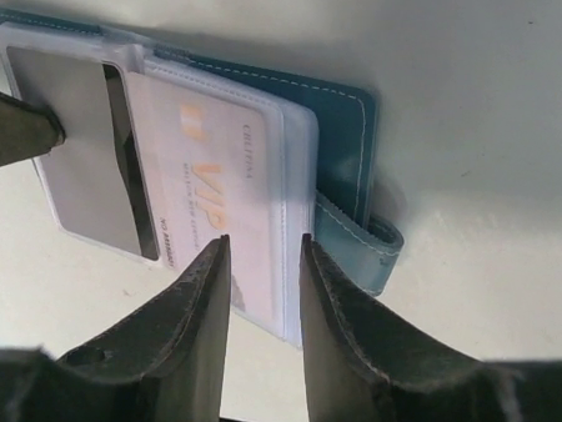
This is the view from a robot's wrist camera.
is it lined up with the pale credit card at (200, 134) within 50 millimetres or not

yes

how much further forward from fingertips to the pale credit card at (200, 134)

3.5 centimetres

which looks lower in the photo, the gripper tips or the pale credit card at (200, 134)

the gripper tips

